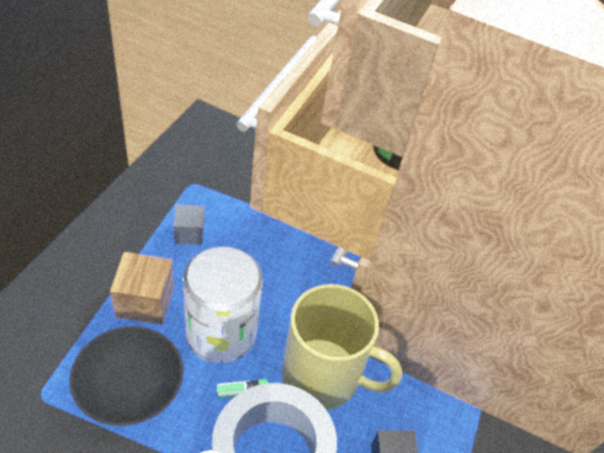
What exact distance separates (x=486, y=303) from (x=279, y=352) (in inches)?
9.37

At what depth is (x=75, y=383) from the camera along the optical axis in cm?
64.7

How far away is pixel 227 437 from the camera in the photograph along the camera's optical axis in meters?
0.604

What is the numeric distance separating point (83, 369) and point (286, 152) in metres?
0.296

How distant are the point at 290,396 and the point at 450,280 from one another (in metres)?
0.188

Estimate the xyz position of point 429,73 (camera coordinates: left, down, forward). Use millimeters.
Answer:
(-85, -102, 452)

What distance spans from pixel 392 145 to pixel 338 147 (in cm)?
19.9

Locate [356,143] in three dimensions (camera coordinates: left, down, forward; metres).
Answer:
(-0.059, -0.089, 0.725)

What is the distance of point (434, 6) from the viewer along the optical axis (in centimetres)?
66.1

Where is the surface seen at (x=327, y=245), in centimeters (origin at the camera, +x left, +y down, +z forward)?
(-3.1, 2.3, 81.7)

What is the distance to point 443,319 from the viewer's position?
0.625 metres

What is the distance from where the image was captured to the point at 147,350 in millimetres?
691

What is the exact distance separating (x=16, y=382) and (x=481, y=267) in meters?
0.457

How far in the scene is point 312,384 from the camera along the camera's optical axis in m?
0.643

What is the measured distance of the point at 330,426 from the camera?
620 millimetres

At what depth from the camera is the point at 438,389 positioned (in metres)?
0.709

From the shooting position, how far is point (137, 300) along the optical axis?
0.693 m
